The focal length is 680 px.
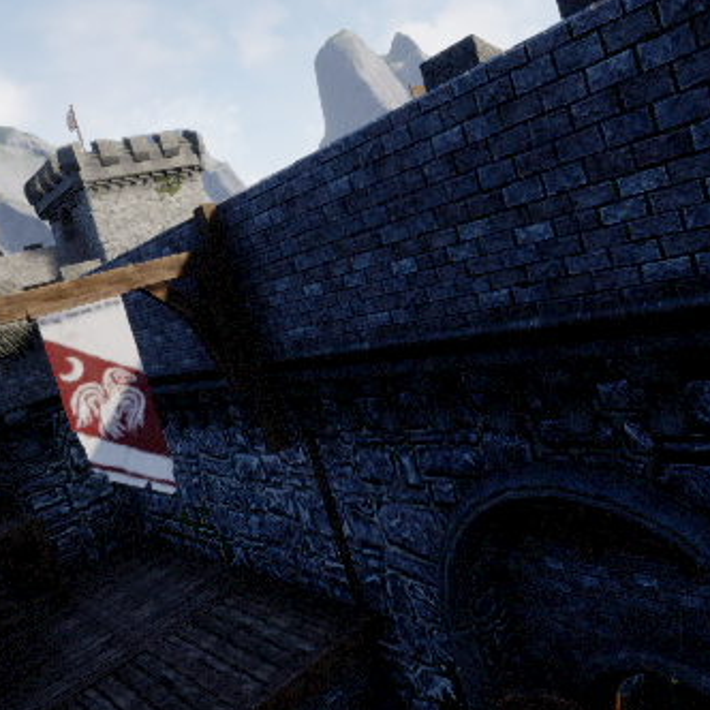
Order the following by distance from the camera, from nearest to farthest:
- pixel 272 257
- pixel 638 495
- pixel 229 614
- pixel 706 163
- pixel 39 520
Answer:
pixel 706 163 → pixel 638 495 → pixel 272 257 → pixel 229 614 → pixel 39 520

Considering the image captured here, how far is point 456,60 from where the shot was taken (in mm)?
11356

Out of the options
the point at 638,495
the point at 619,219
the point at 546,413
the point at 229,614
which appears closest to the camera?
the point at 619,219

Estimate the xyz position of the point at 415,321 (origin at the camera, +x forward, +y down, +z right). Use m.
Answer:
(8.00, -0.42, 0.73)

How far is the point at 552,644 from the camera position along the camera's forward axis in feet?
33.4

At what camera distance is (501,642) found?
10534 millimetres

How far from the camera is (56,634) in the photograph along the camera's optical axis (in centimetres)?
1499

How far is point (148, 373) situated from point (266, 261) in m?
5.65

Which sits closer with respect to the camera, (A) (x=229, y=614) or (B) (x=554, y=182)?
(B) (x=554, y=182)

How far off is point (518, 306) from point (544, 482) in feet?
6.92

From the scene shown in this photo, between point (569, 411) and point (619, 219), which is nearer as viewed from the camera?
point (619, 219)

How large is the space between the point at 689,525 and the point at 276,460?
755cm

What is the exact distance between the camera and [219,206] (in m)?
10.5

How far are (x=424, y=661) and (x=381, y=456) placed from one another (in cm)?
336

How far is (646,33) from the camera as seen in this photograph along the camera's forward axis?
495 centimetres

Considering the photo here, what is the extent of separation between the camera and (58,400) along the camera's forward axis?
59.2 ft

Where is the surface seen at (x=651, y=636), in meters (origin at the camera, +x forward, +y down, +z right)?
(8.79, 3.43, 3.69)

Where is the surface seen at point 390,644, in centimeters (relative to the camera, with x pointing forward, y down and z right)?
(1165, 458, 60)

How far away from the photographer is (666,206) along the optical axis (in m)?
5.32

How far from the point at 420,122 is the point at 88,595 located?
13.9m

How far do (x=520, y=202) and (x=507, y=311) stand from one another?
3.79 feet

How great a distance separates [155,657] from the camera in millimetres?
12674

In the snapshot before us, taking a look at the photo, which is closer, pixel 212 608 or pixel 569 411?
pixel 569 411
